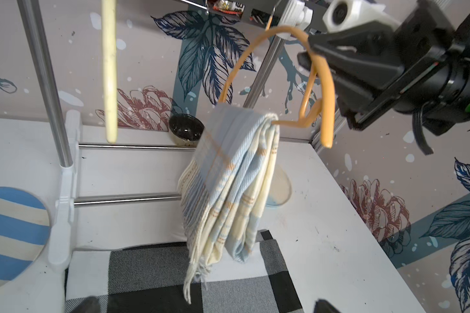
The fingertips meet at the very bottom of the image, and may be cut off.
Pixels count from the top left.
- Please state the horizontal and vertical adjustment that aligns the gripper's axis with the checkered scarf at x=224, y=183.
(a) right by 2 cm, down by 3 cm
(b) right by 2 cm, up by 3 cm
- a
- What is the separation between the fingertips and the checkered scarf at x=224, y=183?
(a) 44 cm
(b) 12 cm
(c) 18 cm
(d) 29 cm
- c
